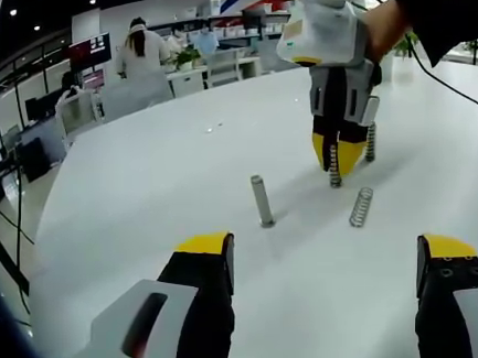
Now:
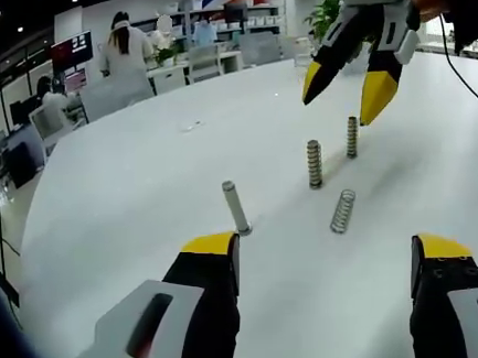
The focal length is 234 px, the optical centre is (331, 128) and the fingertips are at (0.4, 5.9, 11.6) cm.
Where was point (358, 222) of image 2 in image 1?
[375, 218]
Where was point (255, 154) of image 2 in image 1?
[277, 155]
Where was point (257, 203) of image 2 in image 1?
[281, 198]
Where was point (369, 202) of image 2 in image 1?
[386, 199]
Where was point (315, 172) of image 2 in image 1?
[335, 172]
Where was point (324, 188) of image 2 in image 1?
[343, 187]
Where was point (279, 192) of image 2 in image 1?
[302, 189]
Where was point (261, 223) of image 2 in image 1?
[283, 216]
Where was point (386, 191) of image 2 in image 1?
[403, 189]
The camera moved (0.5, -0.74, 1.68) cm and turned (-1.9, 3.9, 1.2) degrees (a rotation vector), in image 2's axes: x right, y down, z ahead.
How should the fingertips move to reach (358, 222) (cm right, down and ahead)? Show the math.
In image 1: (375, 218)
Lens distortion: small
Without the rotation = (375, 218) rotated by (1.9, -3.9, -1.2) degrees = (360, 208)
Shift in y = 208 - 222 = -14 px
Pixels from centre = 208 - 128 = 80 px
Depth = (focal length * move down - pixels from centre * move ahead) / shift = (234 * (-0.74) - 80 * 1.68) / (-14) = (-173.16 - 134.4) / (-14) = -307.56 / (-14) = 22.0 cm
Right of the camera ~ 2.7 cm
Down from the camera ~ 9.4 cm
Offset = (right, down, depth) - fingertips = (2.7, 9.4, 22.0) - (0.4, 5.9, 11.6) = (2.3, 3.5, 10.4) cm
Between the fingers? no
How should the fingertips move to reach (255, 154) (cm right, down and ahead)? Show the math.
In image 1: (277, 155)
Lens distortion: small
Without the rotation = (277, 155) rotated by (1.9, -3.9, -1.2) degrees = (261, 149)
Shift in x = 261 - 255 = 6 px, too small to triangulate
Estimated depth ~ 34.3 cm
Right of the camera ~ -11.6 cm
Down from the camera ~ 4.0 cm
Offset = (right, down, depth) - fingertips = (-11.6, 4.0, 34.3) - (0.4, 5.9, 11.6) = (-12.0, -1.9, 22.7) cm
Between the fingers? no
